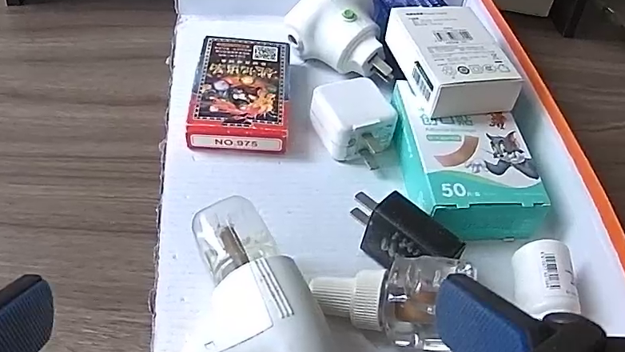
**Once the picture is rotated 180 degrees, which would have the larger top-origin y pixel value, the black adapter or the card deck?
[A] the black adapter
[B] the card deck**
B

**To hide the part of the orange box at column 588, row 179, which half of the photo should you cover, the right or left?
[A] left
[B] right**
B

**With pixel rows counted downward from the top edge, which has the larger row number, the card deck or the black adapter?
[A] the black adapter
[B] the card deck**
A

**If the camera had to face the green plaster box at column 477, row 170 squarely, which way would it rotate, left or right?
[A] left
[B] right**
B

